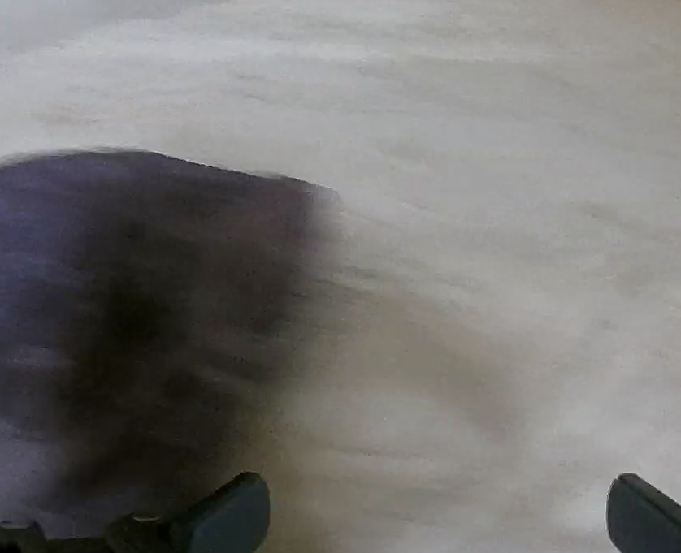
1. Taking depth into account, what's the distance between the spot at pixel (77, 21) and the spot at pixel (279, 18)? No need to be exact. Say it as you would aloud.
Eighty-seven centimetres.
2. Could you estimate how far the spot at pixel (279, 18) is from the camera? No need to be exact. Say it as you would aloud.
Fifty-eight centimetres.
3. How far does the spot at pixel (584, 144) lie from the point of view of this shot? No need to be exact. Say it as you would aloud.
Thirty-three centimetres.
4. From the camera's point of view, is the spot at pixel (564, 199) or the spot at pixel (547, 266) farther away?
The spot at pixel (564, 199).
5. Is the spot at pixel (177, 525) nearer the camera than the spot at pixel (598, 245), or is it the reverse?
The spot at pixel (177, 525).
6. Please report the distance between the lens and the spot at pixel (77, 21). No need to be exact. Say it as you would aloud.
One hundred nineteen centimetres.
7. Find the real distance, not the image one, between the spot at pixel (598, 245) and the spot at pixel (564, 199). No need to be exact. Say it as you would aloud.
Four centimetres.
8. what is distance between the spot at pixel (177, 525) and the spot at pixel (584, 144)
No need to be exact. Say it as you would aloud.
Thirty-one centimetres.
